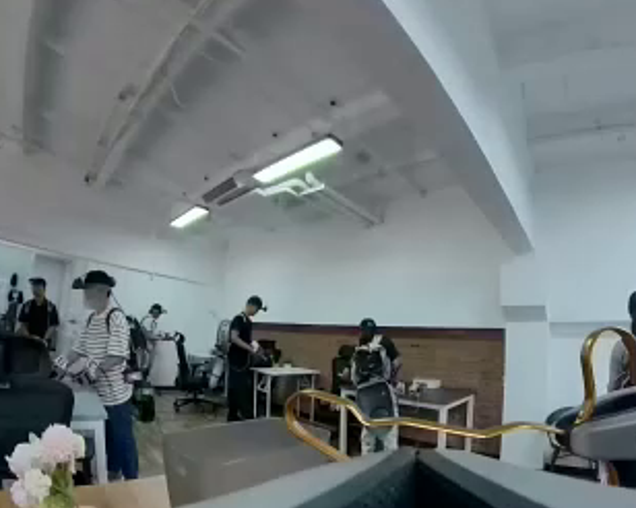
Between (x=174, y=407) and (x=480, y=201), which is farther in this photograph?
(x=174, y=407)

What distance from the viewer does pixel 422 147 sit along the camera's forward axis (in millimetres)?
3156

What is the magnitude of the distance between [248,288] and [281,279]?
873 mm

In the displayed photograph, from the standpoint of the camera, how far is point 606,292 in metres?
2.055

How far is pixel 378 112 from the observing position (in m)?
2.942

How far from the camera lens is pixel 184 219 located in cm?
503.8

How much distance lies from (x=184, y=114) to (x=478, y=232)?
11.762ft

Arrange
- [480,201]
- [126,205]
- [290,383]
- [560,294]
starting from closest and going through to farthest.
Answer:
[480,201] → [560,294] → [290,383] → [126,205]

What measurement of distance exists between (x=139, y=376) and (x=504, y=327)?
10.593 ft

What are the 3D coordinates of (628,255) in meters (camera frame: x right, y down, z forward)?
(2.791, -0.098, 1.971)

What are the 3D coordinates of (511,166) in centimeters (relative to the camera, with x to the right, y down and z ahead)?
(130.1, -66.2, 189.1)

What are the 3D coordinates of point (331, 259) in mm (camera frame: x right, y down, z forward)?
(190, 72, 4616)

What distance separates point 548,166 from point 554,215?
0.578 metres

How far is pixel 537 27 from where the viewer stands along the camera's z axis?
1.606 meters

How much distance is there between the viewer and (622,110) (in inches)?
71.86

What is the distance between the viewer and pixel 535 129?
2.457 metres

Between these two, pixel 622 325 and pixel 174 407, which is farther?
pixel 174 407

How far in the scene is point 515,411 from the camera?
2.287 metres

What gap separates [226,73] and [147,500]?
3215 mm

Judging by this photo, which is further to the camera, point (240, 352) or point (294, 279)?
point (294, 279)

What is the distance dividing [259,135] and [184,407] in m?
3.951

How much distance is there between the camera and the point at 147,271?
569.8cm

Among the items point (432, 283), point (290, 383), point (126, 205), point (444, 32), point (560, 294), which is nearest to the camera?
point (444, 32)
